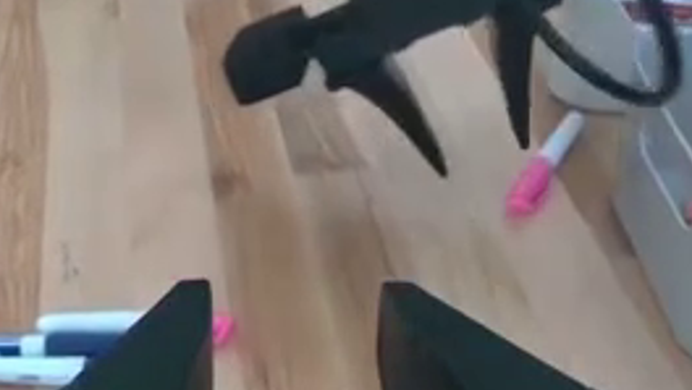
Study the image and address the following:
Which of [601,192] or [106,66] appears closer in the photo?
[601,192]

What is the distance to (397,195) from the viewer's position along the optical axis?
17.22 inches

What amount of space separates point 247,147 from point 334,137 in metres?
0.048

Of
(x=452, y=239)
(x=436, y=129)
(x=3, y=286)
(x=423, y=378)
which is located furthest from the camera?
(x=436, y=129)

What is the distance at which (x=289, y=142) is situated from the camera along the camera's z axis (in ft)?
1.522

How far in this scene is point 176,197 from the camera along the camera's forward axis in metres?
0.429

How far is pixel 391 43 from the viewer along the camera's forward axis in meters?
0.326

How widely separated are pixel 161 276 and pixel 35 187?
97 millimetres

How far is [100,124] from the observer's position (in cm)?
47.0

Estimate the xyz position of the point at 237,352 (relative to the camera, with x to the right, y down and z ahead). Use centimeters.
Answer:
(-4.7, 6.7, 36.2)

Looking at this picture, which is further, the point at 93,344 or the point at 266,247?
the point at 266,247

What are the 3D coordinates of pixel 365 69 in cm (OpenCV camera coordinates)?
(0.7, -5.5, 37.5)

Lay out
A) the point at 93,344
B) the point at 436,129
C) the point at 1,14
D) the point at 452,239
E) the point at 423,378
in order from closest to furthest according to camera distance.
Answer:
the point at 423,378, the point at 93,344, the point at 452,239, the point at 436,129, the point at 1,14

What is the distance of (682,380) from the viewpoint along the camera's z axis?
364 mm

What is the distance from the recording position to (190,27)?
54.5cm

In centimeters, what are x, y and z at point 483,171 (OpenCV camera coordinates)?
(6.8, -1.3, 45.3)

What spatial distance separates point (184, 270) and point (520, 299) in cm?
15.1

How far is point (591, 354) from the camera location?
14.62 inches

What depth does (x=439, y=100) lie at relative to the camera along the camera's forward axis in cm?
49.5

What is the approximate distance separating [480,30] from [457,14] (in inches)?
9.19

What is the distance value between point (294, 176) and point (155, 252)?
0.281 ft

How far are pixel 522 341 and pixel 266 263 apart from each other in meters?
0.117

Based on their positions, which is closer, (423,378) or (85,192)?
(423,378)
